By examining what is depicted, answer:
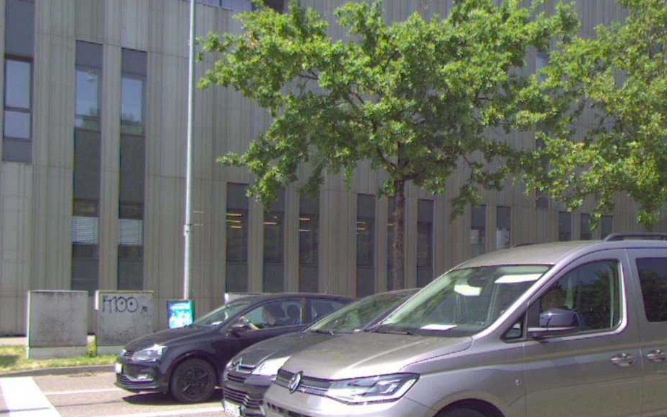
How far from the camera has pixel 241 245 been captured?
24391 mm

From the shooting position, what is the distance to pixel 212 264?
23.7m

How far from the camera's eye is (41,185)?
21.7m

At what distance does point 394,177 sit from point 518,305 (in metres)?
14.3

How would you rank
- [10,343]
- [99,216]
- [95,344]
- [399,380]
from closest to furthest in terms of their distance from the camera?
1. [399,380]
2. [95,344]
3. [10,343]
4. [99,216]

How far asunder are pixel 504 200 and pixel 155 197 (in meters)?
14.1

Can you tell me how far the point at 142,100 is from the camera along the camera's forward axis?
76.0 ft

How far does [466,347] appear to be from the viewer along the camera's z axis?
4499mm

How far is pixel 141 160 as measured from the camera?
23.0 metres

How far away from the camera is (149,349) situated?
31.0 feet

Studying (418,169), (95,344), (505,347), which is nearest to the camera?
(505,347)

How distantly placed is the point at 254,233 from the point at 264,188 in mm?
4378

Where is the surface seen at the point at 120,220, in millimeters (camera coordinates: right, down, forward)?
(-6566, 391, 22738)

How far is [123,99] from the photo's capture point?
2505 cm

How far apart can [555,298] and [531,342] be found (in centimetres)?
114

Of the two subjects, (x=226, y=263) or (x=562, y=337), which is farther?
(x=226, y=263)

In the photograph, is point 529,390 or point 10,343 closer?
point 529,390

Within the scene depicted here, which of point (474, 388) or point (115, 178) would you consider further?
point (115, 178)

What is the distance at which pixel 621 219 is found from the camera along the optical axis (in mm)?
32315

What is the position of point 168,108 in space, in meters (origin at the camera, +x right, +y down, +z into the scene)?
(-5.20, -3.03, 23.52)

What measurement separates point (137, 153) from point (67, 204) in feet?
8.46

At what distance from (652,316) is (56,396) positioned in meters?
7.92

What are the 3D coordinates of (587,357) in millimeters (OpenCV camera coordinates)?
(1798, 1011, 4845)
